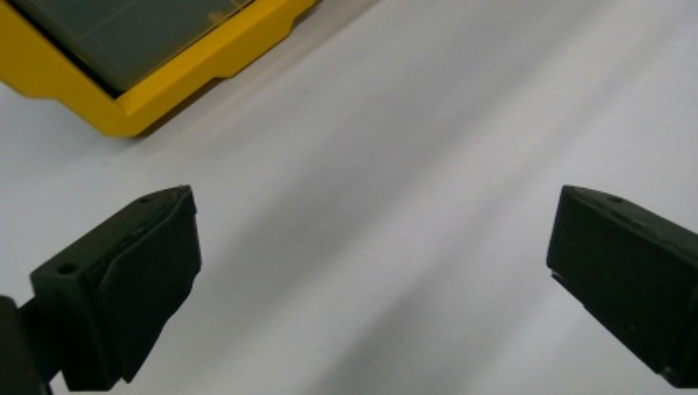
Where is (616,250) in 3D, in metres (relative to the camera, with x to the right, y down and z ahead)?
(0.055, 0.011, 0.072)

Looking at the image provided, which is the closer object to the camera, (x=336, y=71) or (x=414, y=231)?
(x=414, y=231)

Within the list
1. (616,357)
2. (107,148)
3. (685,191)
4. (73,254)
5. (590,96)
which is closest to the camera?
(73,254)

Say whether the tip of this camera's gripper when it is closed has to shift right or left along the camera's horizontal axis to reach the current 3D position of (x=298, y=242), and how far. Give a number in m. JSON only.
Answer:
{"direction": "left", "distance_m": 0.035}

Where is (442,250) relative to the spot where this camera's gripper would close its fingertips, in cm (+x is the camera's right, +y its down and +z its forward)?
(3.4, 1.8, 5.5)

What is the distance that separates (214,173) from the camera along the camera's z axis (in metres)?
0.200

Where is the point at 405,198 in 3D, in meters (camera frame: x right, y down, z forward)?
(0.029, 0.000, 0.182)

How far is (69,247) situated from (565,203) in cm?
10.4

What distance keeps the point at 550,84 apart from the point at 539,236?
0.301 feet

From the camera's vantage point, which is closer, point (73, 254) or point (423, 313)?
point (73, 254)

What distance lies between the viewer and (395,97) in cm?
20.8

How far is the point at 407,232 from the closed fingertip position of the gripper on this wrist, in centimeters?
6.4

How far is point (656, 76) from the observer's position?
0.637 ft

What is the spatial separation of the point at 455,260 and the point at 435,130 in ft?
0.238

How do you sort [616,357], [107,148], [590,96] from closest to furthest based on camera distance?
[616,357] < [590,96] < [107,148]

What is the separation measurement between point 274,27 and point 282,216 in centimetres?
12.5

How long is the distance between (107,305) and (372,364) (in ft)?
0.385

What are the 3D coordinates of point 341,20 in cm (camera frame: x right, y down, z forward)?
(-0.5, -11.9, 23.9)

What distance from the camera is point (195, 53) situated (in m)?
0.208

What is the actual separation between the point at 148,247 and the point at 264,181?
124 mm

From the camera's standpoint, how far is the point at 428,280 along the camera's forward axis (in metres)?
0.164

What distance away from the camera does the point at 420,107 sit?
0.666 ft

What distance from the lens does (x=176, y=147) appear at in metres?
0.211

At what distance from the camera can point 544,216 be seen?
0.558ft

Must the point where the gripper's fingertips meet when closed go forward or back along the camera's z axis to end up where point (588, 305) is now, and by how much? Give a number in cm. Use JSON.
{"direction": "back", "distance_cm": 3.3}

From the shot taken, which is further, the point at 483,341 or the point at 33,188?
the point at 33,188

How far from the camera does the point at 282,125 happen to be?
0.209 metres
